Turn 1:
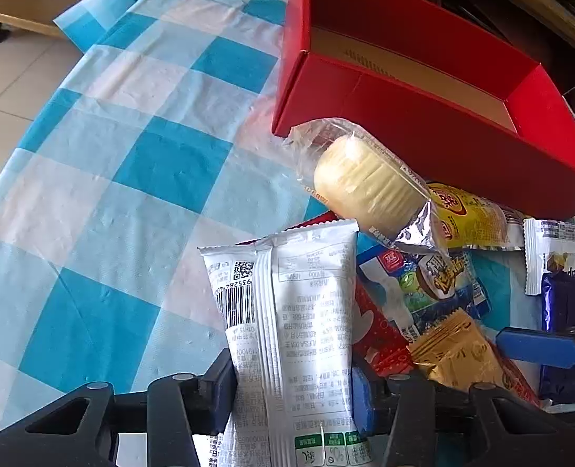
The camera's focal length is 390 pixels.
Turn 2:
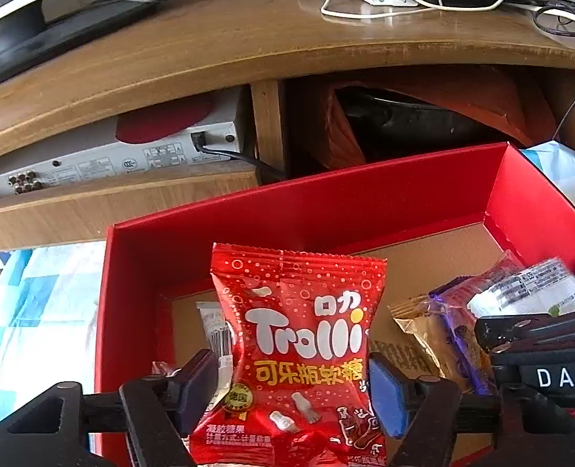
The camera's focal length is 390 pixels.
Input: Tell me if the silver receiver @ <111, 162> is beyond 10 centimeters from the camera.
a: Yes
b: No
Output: a
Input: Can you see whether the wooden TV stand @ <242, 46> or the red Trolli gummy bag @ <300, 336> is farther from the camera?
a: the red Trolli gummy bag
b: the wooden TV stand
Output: b
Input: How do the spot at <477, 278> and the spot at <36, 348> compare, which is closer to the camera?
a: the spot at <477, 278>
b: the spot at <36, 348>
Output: a
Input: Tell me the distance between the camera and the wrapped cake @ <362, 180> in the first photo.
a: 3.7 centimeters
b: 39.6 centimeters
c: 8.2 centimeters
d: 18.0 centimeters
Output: d
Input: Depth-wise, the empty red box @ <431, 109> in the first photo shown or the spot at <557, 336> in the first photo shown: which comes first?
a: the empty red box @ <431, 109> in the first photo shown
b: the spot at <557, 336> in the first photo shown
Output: b
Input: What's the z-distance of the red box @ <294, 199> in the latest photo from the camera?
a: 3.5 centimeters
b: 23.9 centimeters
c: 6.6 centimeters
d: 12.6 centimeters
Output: b
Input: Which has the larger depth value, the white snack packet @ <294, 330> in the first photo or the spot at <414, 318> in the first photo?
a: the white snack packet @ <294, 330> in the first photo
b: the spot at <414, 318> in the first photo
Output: b
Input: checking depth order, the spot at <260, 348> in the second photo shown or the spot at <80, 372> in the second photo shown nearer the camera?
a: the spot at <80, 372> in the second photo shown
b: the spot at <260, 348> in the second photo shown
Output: b
